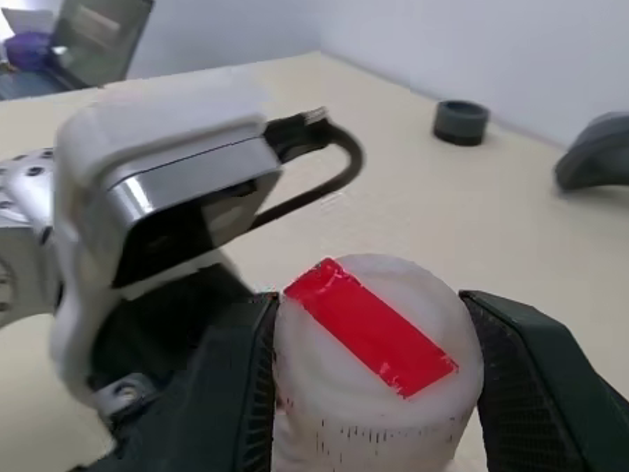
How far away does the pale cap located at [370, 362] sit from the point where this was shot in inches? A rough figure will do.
About 3 inches.

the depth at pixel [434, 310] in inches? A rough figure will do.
About 4 inches.

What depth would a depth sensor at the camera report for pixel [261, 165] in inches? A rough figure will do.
About 5 inches.

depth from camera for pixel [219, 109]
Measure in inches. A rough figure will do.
About 5 inches.

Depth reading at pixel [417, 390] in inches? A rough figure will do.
About 3 inches.

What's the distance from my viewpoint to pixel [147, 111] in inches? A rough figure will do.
About 5 inches.

